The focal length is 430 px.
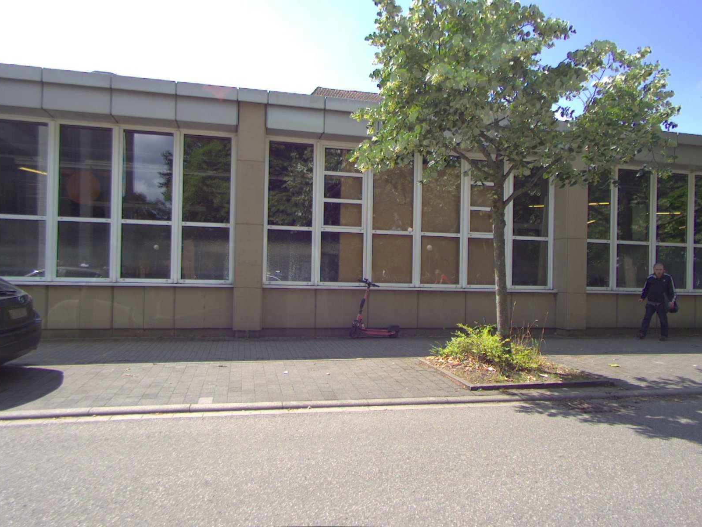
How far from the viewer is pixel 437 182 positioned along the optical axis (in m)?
10.3

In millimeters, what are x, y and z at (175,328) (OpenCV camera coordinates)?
(-3592, 1265, 8627)

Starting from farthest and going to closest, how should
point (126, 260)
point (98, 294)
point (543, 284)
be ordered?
point (543, 284)
point (126, 260)
point (98, 294)

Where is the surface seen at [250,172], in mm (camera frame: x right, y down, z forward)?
(-2036, -1755, 8635)

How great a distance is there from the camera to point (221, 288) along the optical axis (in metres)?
8.81

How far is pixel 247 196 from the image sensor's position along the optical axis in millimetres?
8596

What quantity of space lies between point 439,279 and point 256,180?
478cm

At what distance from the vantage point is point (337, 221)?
9.64 meters

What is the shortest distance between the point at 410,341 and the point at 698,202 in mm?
11250

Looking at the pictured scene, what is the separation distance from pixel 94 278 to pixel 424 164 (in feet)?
21.7

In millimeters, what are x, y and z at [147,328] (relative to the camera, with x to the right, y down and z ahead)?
(-4104, 1256, 8464)

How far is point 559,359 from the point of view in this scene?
7.41 metres

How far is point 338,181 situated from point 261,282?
2.78 metres

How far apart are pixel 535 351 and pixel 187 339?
6.15 metres

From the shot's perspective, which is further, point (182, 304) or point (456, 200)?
point (456, 200)

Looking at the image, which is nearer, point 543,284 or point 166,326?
point 166,326

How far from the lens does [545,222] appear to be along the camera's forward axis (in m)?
10.9

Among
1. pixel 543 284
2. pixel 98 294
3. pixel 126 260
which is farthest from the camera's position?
pixel 543 284

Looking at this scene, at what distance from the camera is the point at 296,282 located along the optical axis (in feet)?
30.1

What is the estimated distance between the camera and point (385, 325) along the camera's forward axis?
30.7 ft

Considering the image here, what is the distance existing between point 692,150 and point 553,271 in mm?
4729

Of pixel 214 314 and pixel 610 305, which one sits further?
pixel 610 305

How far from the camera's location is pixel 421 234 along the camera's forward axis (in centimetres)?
1017
